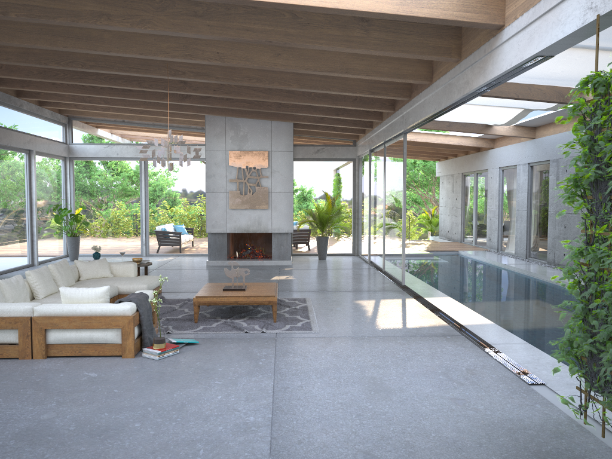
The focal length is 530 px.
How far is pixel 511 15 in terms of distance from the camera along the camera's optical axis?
466 centimetres

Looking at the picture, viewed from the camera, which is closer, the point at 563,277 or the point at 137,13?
the point at 563,277

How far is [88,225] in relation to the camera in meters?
13.2

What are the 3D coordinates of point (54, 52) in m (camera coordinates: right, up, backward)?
(-3.82, 2.68, -8.03)

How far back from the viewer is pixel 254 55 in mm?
7016

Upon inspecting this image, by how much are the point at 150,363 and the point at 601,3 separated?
464 cm

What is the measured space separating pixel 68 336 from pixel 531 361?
4.50m

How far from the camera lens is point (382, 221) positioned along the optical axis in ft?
37.8

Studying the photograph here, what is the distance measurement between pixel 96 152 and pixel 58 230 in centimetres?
229

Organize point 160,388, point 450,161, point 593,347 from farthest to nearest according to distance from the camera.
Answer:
point 450,161 → point 160,388 → point 593,347

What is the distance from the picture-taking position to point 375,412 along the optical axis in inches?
153

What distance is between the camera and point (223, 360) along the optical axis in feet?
16.9

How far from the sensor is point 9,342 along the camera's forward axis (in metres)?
5.18

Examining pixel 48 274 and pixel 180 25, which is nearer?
pixel 180 25

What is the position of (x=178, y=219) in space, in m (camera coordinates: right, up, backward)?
(-3.47, 0.29, -14.49)

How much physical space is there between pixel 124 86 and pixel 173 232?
586 cm

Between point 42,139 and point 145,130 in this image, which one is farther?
point 145,130

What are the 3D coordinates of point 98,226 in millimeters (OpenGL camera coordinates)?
(-5630, 73, -14408)

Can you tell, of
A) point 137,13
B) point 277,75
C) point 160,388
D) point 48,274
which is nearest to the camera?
point 160,388

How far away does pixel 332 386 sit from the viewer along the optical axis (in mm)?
4433

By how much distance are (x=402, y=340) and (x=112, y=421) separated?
3.26m

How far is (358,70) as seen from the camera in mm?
7089

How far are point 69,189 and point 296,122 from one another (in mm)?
6761
